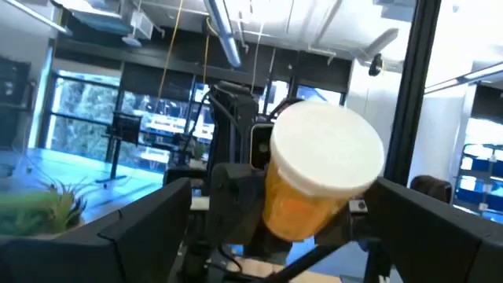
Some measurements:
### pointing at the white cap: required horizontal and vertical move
Right: 1.4 cm; up: 2.1 cm

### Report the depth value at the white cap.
8.5 cm

